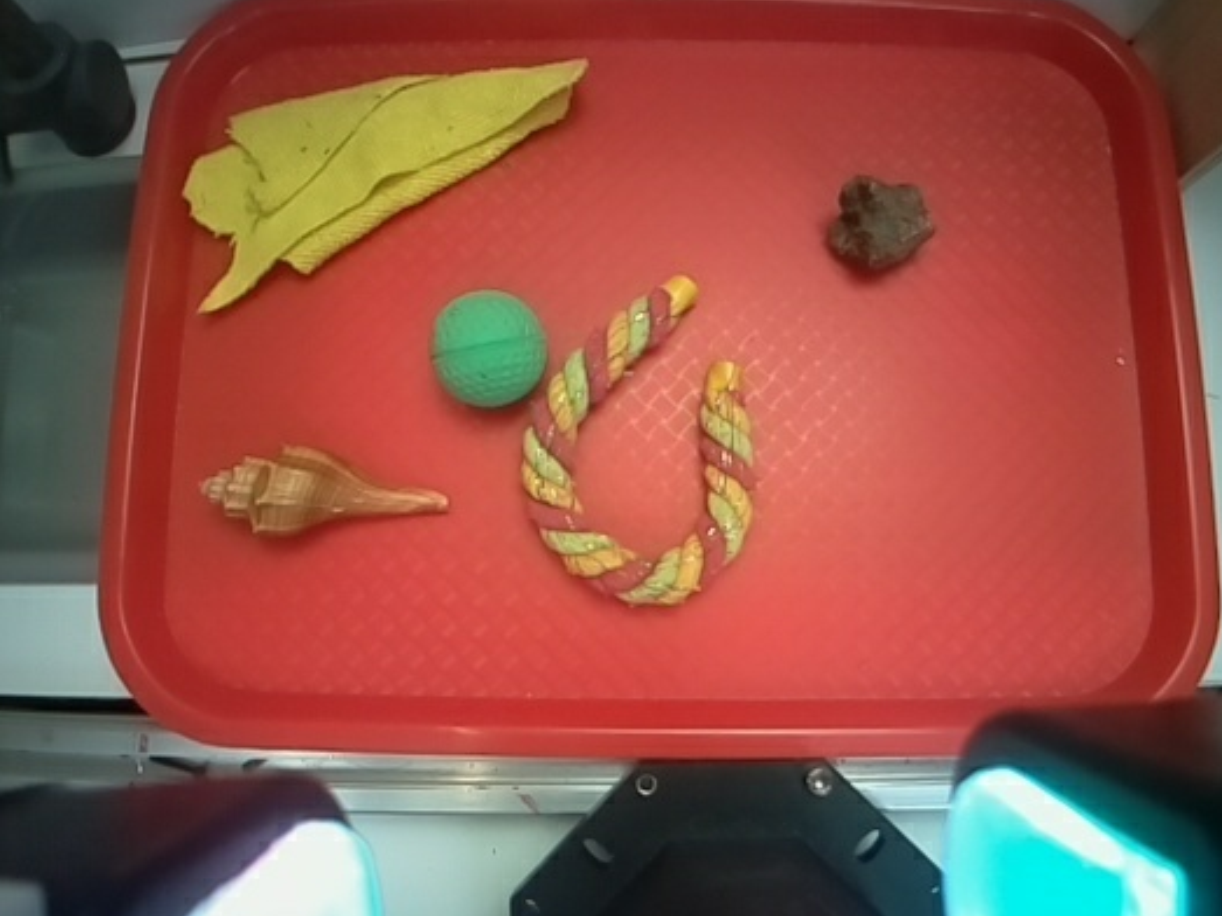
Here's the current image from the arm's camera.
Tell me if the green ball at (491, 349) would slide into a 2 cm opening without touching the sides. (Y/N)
N

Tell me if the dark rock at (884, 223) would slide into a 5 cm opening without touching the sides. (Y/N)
Y

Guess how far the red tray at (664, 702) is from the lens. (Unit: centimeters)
27 cm

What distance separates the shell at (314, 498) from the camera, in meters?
0.26 m

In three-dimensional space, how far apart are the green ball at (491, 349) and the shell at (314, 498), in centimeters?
8 cm

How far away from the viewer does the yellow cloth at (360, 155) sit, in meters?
0.28 m

